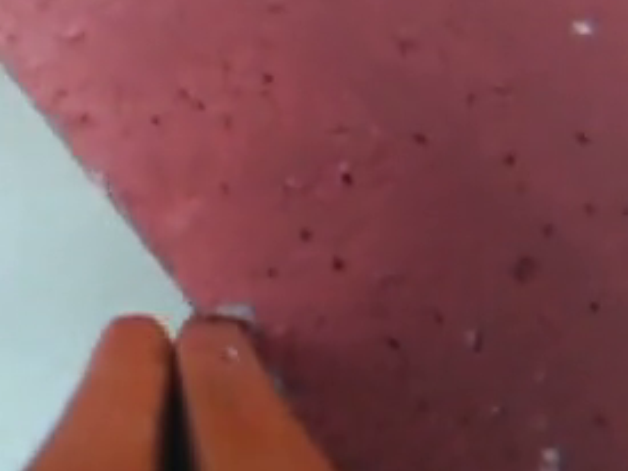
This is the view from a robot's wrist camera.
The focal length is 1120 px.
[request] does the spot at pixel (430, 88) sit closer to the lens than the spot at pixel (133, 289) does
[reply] Yes
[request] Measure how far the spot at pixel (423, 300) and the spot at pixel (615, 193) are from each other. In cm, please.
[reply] 2.2
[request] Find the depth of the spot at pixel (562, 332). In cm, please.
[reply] 11.9
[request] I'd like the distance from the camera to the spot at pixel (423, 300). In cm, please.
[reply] 11.8
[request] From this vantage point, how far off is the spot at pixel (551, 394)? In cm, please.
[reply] 11.9
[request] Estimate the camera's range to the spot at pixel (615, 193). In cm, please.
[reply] 11.9
